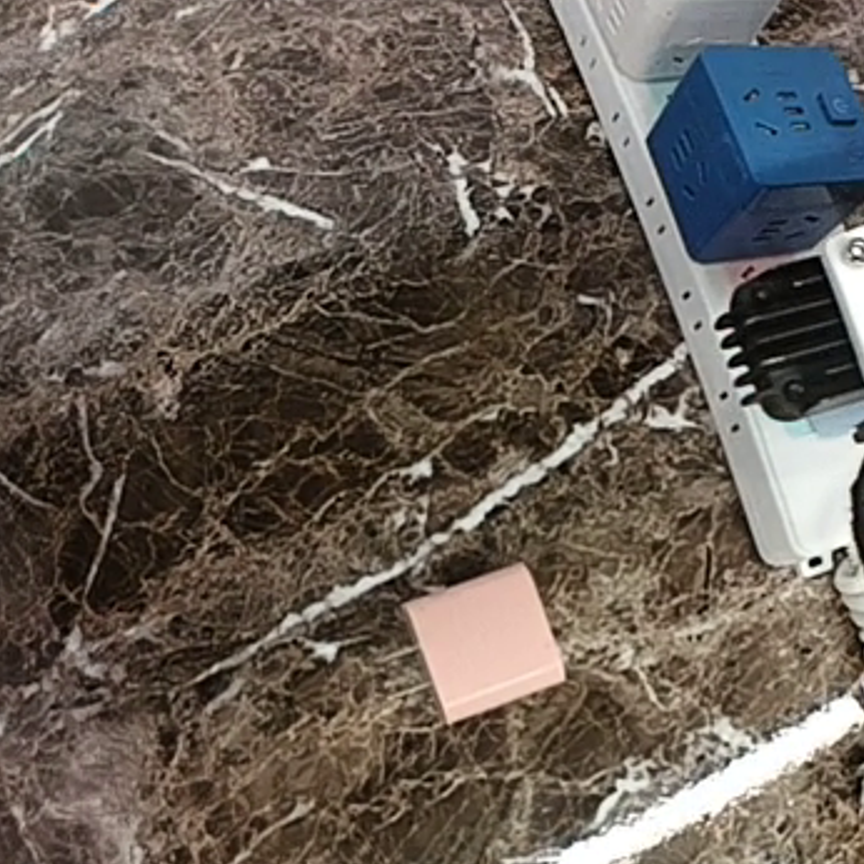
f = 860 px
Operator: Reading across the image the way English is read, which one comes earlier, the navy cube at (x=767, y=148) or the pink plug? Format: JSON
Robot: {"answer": "the pink plug"}
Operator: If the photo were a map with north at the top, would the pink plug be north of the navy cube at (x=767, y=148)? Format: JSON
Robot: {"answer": "no"}
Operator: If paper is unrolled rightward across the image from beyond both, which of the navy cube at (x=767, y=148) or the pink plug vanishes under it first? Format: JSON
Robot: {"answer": "the pink plug"}
